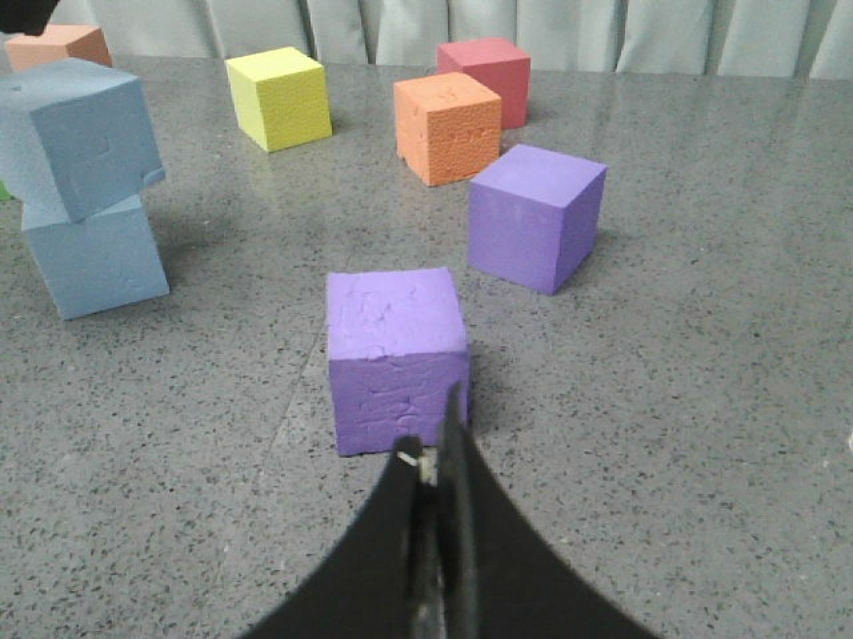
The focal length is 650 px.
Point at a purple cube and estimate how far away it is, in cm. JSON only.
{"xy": [535, 203], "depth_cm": 35.8}
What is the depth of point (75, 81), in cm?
33.8
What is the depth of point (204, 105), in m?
0.628
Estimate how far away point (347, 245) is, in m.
0.434
